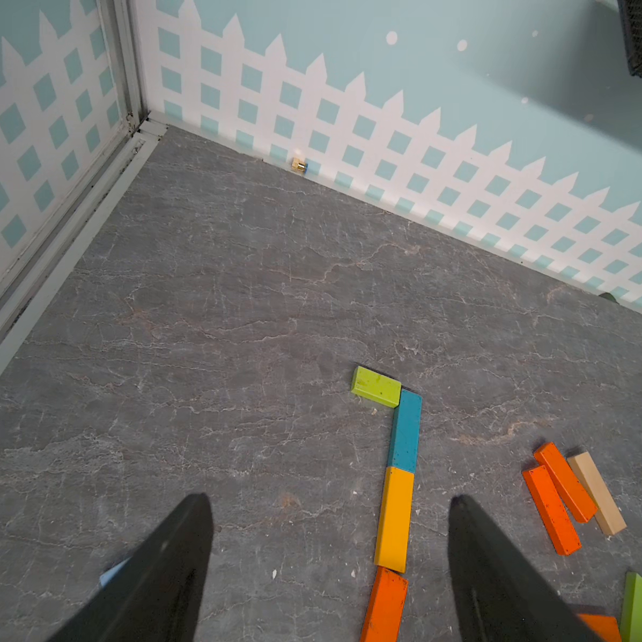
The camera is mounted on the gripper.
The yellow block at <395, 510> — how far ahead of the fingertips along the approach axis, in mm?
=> ~189 mm
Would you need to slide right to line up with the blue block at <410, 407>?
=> yes
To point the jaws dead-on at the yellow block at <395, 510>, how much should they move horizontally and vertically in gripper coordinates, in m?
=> 0.073 m to the right, then 0.260 m down
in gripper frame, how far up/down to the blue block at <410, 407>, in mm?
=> 210 mm down
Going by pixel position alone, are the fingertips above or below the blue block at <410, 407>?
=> below
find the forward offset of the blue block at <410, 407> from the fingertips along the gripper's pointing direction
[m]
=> ~0.283 m
